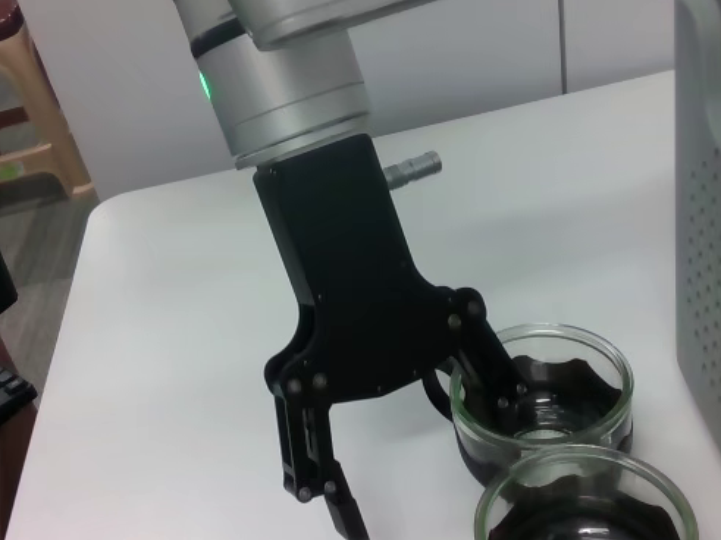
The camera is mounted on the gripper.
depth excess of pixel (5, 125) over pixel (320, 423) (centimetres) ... 224.4
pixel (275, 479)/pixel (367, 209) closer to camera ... pixel (367, 209)
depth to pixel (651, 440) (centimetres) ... 39.1
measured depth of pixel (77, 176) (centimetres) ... 240.9
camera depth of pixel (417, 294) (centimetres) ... 32.6
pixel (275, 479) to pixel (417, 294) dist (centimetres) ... 14.0
